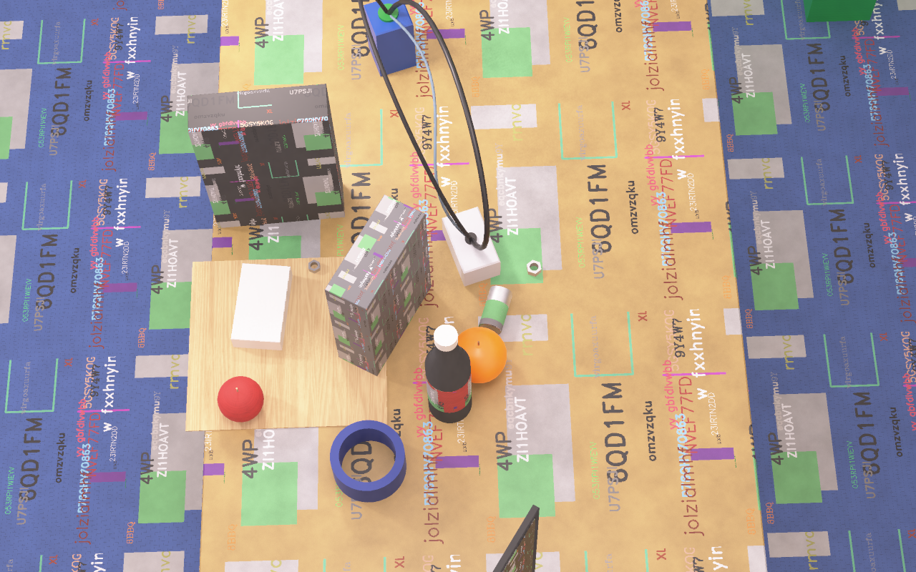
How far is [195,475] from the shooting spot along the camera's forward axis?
128.36 inches

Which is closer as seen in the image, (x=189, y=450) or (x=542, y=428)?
(x=542, y=428)

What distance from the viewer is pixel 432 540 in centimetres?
229.5

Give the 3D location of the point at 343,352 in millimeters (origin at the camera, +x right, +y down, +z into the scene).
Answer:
(-157, 92, 2381)

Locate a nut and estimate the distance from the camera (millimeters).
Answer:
(532,272), 2450 millimeters

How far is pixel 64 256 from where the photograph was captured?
3465mm

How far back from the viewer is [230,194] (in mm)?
2415

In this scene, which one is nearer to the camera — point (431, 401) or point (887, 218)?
point (431, 401)

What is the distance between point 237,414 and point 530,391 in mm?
402

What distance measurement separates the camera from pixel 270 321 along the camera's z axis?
2402 mm

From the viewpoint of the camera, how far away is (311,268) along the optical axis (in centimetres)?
246.0

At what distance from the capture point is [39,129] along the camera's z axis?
359.4 cm

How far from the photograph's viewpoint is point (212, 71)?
3646 mm

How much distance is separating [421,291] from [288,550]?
40.5cm

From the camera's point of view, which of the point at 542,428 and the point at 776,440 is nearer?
the point at 542,428

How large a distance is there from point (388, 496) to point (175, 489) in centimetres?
103.0

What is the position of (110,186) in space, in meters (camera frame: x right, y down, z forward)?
(-0.710, -0.204, 3.532)

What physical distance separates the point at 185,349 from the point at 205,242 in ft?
0.77
